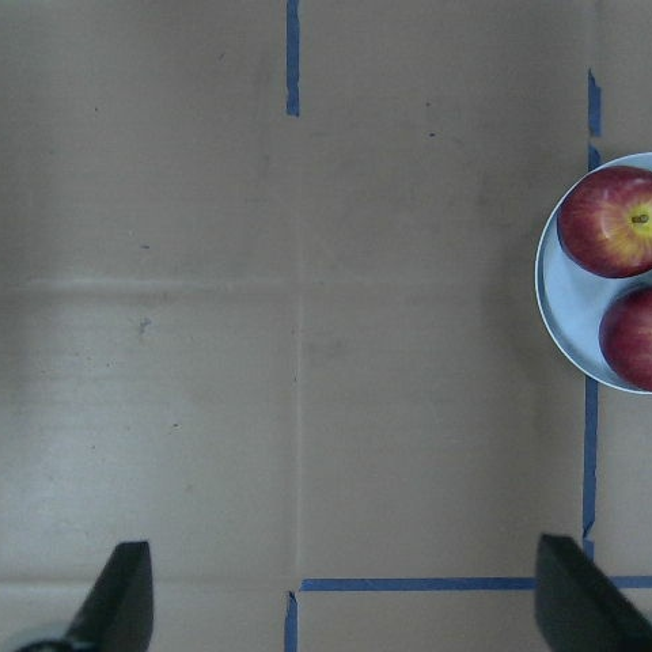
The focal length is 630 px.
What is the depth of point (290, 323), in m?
0.491
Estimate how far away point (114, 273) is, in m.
0.489
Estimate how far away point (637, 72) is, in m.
0.484
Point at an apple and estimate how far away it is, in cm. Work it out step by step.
Pixel: (621, 216)
Endpoints: (594, 272), (645, 170)
Size in the image = √((645 − 594)² + (272 − 170)²) = 114 px
Physical size ≈ 7.4 cm
Depth = focal length × physical size / size in the image = 630 × 7.4 / 114 = 40.9 cm
